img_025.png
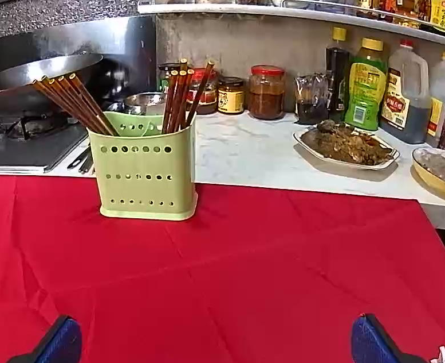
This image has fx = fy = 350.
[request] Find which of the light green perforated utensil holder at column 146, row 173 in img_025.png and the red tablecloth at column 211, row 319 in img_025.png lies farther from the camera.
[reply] The light green perforated utensil holder.
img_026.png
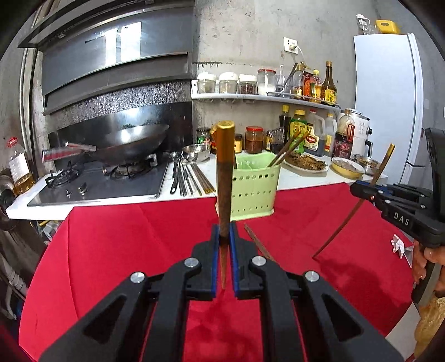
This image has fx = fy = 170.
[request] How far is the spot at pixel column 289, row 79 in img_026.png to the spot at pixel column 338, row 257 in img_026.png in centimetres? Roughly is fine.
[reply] 77 centimetres.
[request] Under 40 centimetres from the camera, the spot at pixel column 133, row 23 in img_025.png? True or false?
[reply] False.
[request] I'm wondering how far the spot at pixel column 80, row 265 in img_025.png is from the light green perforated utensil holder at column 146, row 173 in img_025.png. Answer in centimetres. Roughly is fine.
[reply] 15 centimetres.
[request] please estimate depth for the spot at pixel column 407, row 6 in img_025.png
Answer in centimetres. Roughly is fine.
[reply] 69 centimetres.
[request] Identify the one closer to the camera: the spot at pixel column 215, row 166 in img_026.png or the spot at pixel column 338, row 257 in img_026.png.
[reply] The spot at pixel column 338, row 257 in img_026.png.
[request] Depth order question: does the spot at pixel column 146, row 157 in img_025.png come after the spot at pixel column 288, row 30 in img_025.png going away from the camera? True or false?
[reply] False.
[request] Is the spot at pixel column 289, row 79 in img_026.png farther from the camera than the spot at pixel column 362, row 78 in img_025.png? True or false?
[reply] False.
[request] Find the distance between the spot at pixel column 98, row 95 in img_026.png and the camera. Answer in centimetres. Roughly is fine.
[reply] 61 centimetres.
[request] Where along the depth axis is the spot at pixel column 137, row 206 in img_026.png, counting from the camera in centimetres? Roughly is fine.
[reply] 43 centimetres.
